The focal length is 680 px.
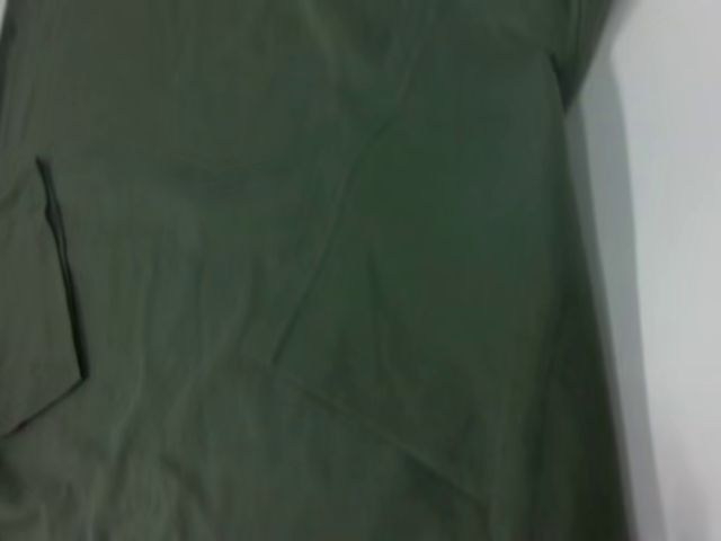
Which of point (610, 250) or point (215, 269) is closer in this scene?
point (610, 250)

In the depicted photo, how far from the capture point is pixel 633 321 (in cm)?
23.1

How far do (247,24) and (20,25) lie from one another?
32.0cm

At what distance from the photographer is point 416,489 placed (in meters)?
0.261

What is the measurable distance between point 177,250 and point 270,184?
75 mm

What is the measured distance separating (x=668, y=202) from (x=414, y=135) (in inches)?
4.38

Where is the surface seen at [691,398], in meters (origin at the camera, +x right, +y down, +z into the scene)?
(0.101, 0.040, 0.215)

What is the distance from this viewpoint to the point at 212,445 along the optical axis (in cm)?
33.2

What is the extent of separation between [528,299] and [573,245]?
0.025m

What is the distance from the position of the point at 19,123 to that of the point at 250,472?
1.297ft

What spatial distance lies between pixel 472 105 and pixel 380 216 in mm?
61

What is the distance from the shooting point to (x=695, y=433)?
212 mm

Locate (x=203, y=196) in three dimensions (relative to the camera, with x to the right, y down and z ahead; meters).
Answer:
(-0.091, -0.042, 0.381)

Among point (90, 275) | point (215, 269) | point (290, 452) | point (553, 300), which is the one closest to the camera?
point (553, 300)

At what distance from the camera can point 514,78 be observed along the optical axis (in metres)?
0.273

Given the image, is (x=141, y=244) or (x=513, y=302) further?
(x=141, y=244)

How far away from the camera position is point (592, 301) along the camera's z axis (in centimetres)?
24.1

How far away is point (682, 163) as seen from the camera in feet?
0.762

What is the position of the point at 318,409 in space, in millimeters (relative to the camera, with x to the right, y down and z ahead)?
(-21, 60, 297)

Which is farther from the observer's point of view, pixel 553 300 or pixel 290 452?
pixel 290 452

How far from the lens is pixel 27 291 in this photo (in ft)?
1.619

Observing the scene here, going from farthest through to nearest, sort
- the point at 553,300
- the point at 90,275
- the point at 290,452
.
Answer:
the point at 90,275 > the point at 290,452 > the point at 553,300

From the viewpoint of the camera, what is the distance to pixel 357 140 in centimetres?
31.9
